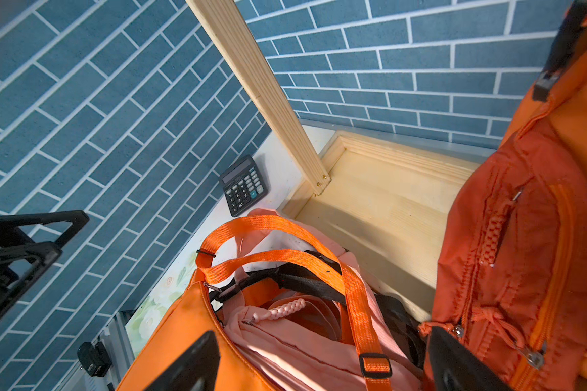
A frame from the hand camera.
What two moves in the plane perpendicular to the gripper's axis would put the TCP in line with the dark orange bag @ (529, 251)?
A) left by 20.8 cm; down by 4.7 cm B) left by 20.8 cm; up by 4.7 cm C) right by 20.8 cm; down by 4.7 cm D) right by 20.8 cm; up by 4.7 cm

C) right by 20.8 cm; down by 4.7 cm

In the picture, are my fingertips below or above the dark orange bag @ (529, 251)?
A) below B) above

A) below

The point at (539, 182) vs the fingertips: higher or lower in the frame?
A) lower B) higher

B) higher

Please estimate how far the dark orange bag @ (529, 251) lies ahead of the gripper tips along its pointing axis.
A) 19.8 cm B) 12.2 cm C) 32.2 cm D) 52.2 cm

B) 12.2 cm

